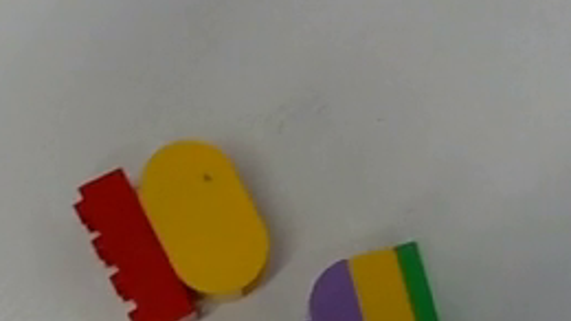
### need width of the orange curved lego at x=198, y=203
3.9 cm

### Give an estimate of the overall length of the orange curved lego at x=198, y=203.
6.5 cm

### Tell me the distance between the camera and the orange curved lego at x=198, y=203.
33.4 cm

